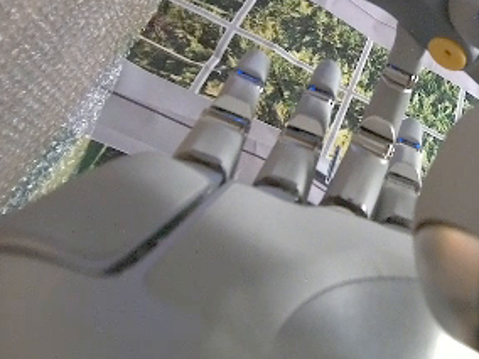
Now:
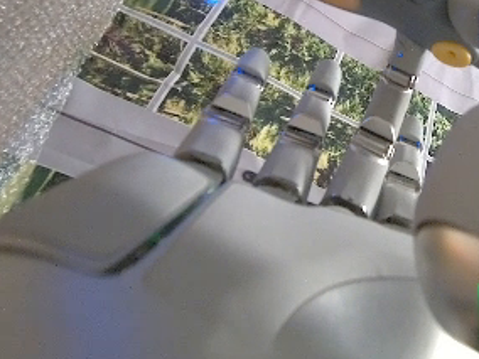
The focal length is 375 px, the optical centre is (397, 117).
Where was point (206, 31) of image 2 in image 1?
[244, 17]
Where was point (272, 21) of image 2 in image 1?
[305, 9]
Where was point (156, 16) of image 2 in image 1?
[197, 3]
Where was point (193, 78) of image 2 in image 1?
[231, 62]
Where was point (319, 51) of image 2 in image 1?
[350, 39]
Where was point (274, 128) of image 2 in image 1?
hidden
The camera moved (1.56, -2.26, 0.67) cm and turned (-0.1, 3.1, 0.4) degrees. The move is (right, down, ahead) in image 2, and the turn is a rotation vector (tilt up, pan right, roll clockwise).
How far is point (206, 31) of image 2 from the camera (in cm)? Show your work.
In image 1: (244, 17)
Lens distortion: small, but non-square pixels can throw off triangulation
Estimated depth ≈ 56.2 cm
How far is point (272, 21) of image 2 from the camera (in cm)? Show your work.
In image 1: (305, 9)
Lens distortion: small, but non-square pixels can throw off triangulation
Estimated depth ≈ 61.9 cm
